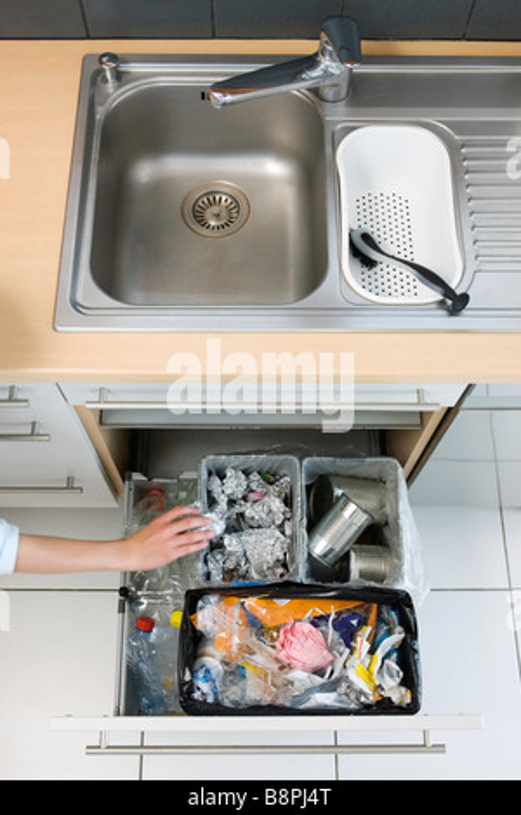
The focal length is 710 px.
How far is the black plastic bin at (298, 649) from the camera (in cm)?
104.9
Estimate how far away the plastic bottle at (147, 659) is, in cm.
121.0
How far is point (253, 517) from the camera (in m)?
1.169
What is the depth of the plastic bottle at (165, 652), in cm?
123.2
